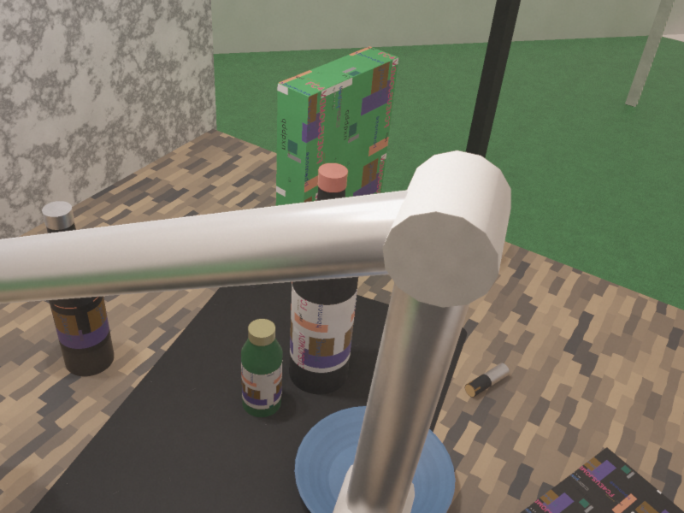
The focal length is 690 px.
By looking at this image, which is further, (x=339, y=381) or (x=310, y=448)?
(x=339, y=381)

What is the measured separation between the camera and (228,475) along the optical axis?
29.94 inches

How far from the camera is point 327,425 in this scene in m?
0.799

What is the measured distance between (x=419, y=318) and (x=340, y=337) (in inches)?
17.21

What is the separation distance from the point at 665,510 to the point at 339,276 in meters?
0.568

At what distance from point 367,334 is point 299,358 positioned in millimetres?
146

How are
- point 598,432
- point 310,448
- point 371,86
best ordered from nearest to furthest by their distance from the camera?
point 310,448
point 598,432
point 371,86

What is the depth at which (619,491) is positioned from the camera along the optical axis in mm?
760

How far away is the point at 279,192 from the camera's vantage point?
3.390 ft

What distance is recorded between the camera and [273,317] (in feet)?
3.167

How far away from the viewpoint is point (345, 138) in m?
1.019

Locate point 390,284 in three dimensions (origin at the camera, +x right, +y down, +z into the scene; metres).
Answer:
(0.073, 0.042, 1.042)

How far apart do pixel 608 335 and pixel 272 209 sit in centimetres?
74.1

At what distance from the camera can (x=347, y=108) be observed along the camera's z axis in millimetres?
987

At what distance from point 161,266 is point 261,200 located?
796 millimetres

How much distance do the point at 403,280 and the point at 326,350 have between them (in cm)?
47.2

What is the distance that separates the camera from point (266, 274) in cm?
39.0

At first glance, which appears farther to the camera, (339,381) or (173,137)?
(173,137)

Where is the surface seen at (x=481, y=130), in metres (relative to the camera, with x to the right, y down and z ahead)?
(0.545, -0.491, 2.686)

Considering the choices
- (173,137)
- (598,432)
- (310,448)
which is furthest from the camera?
(173,137)

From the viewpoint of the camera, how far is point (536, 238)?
2.583 m

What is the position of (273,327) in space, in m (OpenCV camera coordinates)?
(-0.077, 0.079, 0.772)
